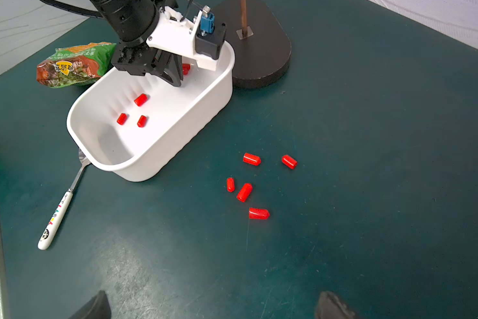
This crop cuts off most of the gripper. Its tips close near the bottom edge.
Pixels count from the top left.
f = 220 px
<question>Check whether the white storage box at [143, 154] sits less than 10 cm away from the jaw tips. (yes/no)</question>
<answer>no</answer>
